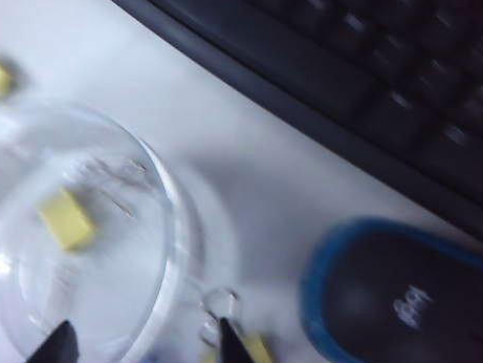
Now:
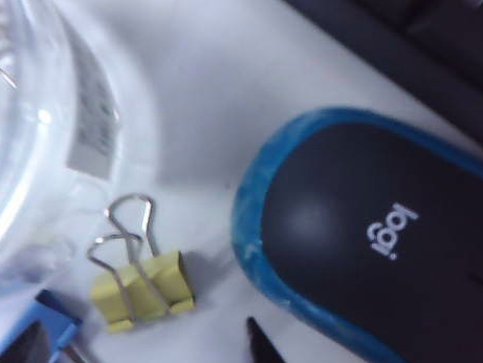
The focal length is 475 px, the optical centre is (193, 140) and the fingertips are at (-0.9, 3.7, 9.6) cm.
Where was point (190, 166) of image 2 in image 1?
[261, 266]
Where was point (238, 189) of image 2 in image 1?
[300, 282]
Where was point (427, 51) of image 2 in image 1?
[430, 177]
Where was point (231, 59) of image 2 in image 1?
[284, 185]
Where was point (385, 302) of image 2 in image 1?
[414, 357]
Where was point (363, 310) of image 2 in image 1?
out of view
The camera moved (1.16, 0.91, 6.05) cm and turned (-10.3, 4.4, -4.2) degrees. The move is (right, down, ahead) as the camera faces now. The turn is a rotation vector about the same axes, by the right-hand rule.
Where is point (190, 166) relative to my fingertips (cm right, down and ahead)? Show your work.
In image 1: (261, 266)
Lens distortion: small
Corrected for the turn = (261, 266) rotated by (10.3, -4.4, 4.2) degrees = (217, 180)
Shift in x = 217 - 190 = 27 px
Pixels from centre = 217 - 193 = 24 px
Depth = (focal length · move right - pixels from centre · move ahead) / shift = (475 · 1.16 - 24 · 6.05) / 27 = (551 - 145.2) / 27 = 405.8 / 27 = 15.0 cm
Right of the camera = (x - centre x) · depth / focal length = (190 - 193) · 15.0 / 475 = -0.1 cm
Down from the camera = (y - centre y) · depth / focal length = (166 - 140) · 15.0 / 475 = 0.8 cm
Offset = (right, down, depth) - fingertips = (-0.1, 0.8, 15.0) - (-0.9, 3.7, 9.6) = (0.8, -2.9, 5.4) cm
Would the fingertips close on that exact spot? no
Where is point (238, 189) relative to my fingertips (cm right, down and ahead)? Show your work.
In image 1: (300, 282)
Lens distortion: small
Corrected for the turn = (300, 282) rotated by (10.3, -4.4, 4.2) degrees = (252, 197)
Shift in x = 252 - 238 = 14 px
Pixels from centre = 252 - 193 = 59 px
Depth = (focal length · move right - pixels from centre · move ahead) / shift = (475 · 1.16 - 59 · 6.05) / 14 = (551 - 356.95) / 14 = 194.05 / 14 = 13.9 cm
Right of the camera = (x - centre x) · depth / focal length = (238 - 193) · 13.9 / 475 = 1.3 cm
Down from the camera = (y - centre y) · depth / focal length = (189 - 140) · 13.9 / 475 = 1.4 cm
Offset = (right, down, depth) - fingertips = (1.3, 1.4, 13.9) - (-0.9, 3.7, 9.6) = (2.2, -2.3, 4.3) cm
Would the fingertips close on that exact spot? no
